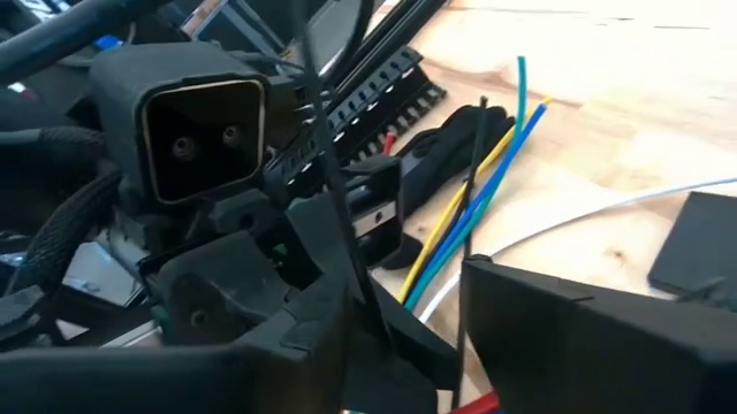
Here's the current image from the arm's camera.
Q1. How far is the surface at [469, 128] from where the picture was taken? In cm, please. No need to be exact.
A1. 30 centimeters or so.

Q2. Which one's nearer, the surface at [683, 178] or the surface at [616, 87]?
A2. The surface at [683, 178] is closest.

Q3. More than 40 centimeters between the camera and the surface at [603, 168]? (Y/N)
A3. N

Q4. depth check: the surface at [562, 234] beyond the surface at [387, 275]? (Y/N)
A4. N

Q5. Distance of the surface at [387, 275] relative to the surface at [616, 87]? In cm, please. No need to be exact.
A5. Looks like 21 centimeters.

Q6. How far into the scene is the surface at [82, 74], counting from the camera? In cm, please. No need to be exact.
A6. Around 21 centimeters.

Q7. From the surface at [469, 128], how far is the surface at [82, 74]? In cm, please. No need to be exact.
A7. Best guess: 26 centimeters.

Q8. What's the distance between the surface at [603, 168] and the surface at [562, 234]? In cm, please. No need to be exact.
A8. Just about 5 centimeters.

